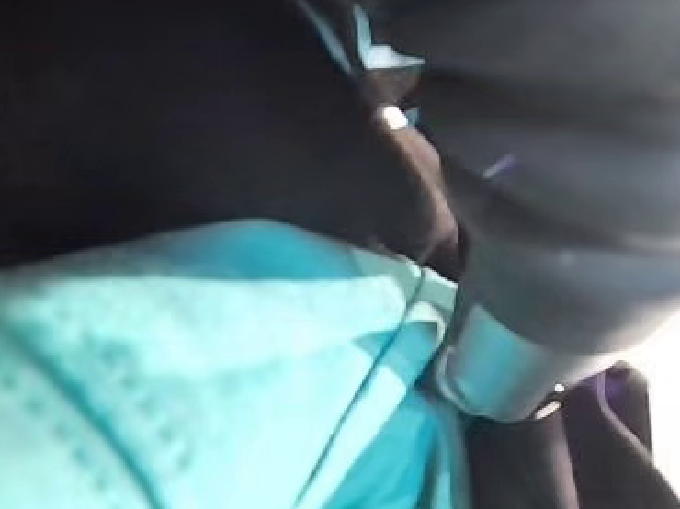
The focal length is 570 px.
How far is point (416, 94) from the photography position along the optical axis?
0.07 meters

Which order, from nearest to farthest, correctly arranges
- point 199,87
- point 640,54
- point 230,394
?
1. point 640,54
2. point 230,394
3. point 199,87

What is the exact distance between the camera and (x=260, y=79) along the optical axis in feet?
0.32

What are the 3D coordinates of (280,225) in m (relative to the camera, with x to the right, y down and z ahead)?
(-0.009, -0.005, 0.089)

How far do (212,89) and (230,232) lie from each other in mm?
27

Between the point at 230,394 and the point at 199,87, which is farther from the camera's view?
the point at 199,87

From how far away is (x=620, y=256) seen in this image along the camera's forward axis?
0.218 ft

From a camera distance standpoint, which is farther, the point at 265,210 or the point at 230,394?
the point at 265,210

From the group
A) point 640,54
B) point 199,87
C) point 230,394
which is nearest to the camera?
point 640,54

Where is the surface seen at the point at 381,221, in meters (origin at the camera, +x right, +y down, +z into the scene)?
(0.007, -0.006, 0.108)

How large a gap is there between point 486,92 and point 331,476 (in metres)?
0.05

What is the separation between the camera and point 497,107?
63 mm

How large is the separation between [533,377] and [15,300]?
69mm

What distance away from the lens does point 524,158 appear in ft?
0.20

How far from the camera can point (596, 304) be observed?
0.07 m

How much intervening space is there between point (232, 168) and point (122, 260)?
0.03m

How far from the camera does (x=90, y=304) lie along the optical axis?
0.06 metres

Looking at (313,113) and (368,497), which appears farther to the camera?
(313,113)

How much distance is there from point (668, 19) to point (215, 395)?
0.06m

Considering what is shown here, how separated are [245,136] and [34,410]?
0.06 metres

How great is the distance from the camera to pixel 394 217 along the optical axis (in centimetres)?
10.9

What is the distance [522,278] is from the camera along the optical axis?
0.07 metres

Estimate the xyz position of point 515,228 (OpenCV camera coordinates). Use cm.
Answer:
(2.0, -0.3, 6.9)
